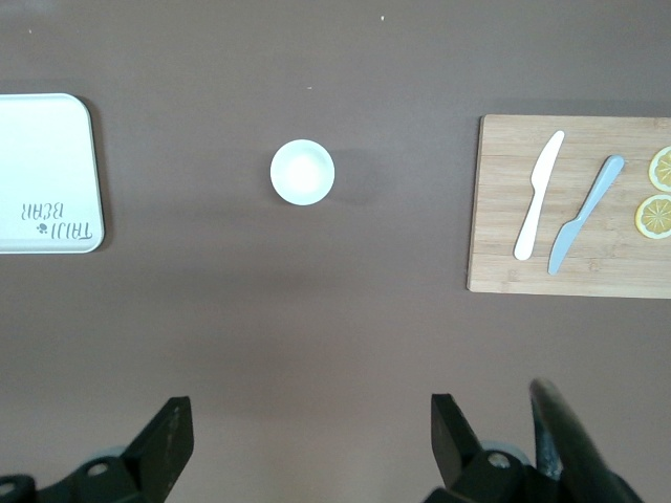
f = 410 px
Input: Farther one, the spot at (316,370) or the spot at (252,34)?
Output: spot at (316,370)
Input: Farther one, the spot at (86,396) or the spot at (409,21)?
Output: spot at (86,396)
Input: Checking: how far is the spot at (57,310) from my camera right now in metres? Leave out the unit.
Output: 0.613
